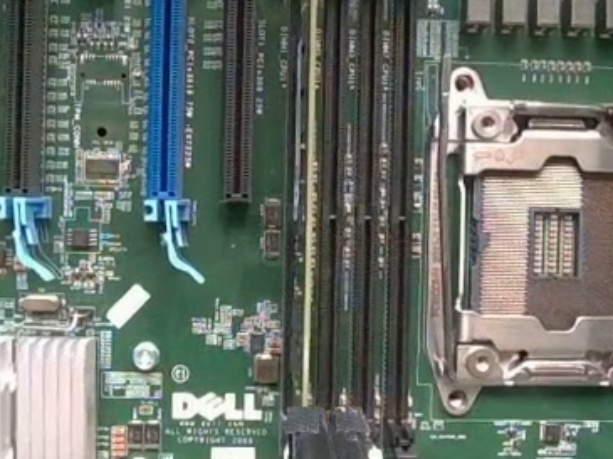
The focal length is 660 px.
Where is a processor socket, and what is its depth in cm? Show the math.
Position in the image: (551, 195)
Edges: (553, 105), (553, 385)
Size in the image = 385 - 105 = 280 px
Physical size ≈ 8.4 cm
Depth = focal length · physical size / size in the image = 660 · 8.4 / 280 = 19.8 cm
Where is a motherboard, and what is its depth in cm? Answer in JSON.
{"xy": [277, 120], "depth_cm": 19.7}
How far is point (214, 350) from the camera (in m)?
0.197
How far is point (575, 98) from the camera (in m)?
0.201
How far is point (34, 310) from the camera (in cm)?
19.1
